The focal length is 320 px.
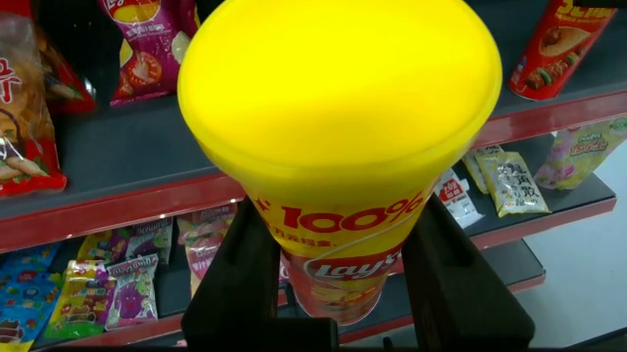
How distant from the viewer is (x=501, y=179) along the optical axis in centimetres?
81.9

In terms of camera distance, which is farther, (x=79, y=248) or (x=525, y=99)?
(x=79, y=248)

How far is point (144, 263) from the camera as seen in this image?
696 mm

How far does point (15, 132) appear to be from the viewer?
1.117ft

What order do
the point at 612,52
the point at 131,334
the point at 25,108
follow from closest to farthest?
the point at 25,108 < the point at 612,52 < the point at 131,334

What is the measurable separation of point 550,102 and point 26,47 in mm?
652

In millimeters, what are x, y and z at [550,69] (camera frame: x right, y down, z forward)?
(302, -144, 394)

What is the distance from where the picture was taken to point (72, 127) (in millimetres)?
423

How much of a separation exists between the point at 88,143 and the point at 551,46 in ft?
1.943

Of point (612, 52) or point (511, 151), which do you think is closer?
point (612, 52)

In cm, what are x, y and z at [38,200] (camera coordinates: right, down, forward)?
(-29.7, 1.9, 34.2)

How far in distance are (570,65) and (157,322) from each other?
820 millimetres

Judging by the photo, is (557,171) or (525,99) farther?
(557,171)

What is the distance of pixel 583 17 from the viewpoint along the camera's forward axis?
35.6cm

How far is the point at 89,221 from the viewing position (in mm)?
348

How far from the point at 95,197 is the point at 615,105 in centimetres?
66.5

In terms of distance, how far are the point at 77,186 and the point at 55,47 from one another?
0.234m

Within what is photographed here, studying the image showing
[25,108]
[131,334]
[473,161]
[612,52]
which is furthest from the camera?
[473,161]

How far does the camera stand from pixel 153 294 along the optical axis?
66.7 cm

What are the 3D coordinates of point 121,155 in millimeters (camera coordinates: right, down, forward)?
(-229, -33, 380)

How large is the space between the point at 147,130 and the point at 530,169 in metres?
0.918

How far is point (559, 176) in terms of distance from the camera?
79.6 cm

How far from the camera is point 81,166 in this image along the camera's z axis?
0.372 meters
